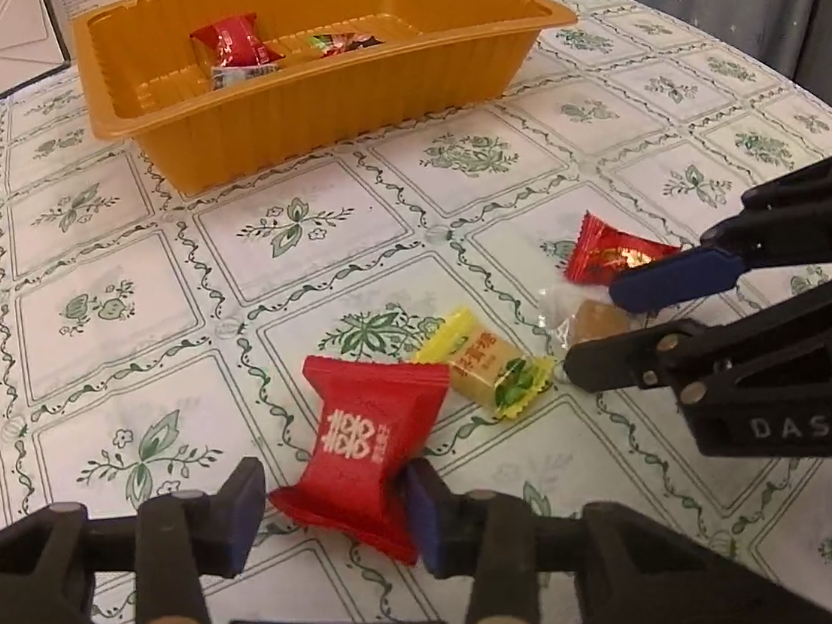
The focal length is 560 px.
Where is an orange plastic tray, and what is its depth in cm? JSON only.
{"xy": [280, 114], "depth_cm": 25.3}
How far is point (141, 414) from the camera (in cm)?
19.9
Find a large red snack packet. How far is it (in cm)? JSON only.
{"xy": [365, 442], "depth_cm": 15.1}
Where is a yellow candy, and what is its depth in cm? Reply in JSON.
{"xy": [487, 367], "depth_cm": 18.5}
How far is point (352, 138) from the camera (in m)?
0.299
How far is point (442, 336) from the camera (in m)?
0.199
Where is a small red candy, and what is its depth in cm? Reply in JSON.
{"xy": [614, 250], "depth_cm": 21.2}
